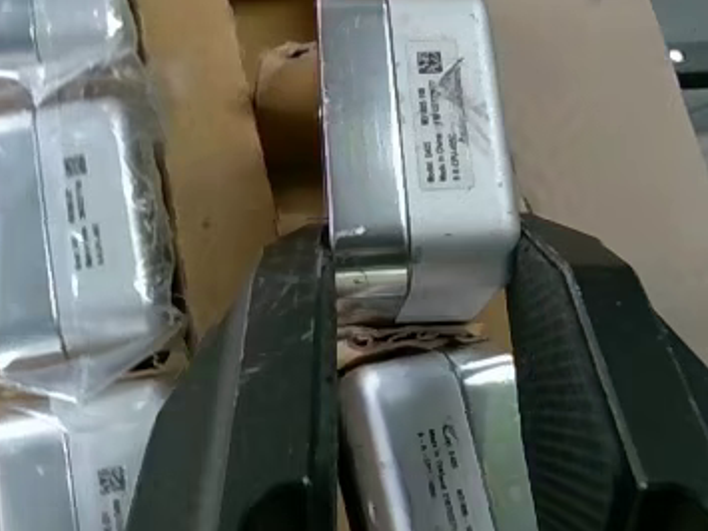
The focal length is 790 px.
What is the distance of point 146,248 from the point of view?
0.347 ft

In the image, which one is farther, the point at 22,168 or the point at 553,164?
the point at 553,164

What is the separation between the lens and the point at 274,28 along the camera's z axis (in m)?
0.148

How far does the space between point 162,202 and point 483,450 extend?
0.056m

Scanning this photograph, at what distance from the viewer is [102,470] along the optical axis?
0.317 ft

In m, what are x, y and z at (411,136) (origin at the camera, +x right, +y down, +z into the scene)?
(0.007, -0.016, 0.095)

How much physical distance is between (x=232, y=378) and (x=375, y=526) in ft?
0.142

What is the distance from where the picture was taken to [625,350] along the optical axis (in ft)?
0.232

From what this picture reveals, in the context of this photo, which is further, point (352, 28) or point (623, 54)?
point (623, 54)

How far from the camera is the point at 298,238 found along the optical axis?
9.6cm

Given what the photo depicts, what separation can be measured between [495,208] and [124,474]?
5.5cm

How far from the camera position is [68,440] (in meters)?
0.097

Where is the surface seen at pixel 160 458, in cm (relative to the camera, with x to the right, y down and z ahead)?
(-1.6, 1.6, 6.7)

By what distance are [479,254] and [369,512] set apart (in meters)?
0.037

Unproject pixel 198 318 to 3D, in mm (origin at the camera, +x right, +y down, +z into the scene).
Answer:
(-22, 7, 110)

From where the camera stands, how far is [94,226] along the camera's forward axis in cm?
10.4

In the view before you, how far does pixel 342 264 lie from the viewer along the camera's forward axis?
9.6 cm

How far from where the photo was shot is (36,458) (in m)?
0.097

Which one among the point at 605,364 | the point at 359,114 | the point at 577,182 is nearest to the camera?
the point at 605,364

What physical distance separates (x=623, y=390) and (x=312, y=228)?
0.149ft

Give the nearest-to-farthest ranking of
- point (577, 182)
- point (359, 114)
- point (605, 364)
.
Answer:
point (605, 364), point (359, 114), point (577, 182)

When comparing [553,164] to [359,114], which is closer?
[359,114]
